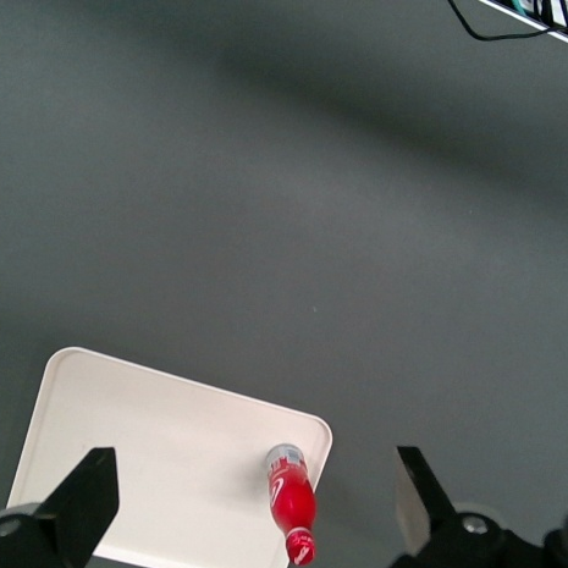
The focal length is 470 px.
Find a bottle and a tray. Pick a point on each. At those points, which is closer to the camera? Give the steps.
Bottle: at (291, 501), depth ≈ 50.4 cm
Tray: at (152, 453), depth ≈ 61.4 cm
Compare the depths: 50.4 < 61.4
Closer to the camera: bottle
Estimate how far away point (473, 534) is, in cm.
9.0
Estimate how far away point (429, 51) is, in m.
0.591
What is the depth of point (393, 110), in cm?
59.6
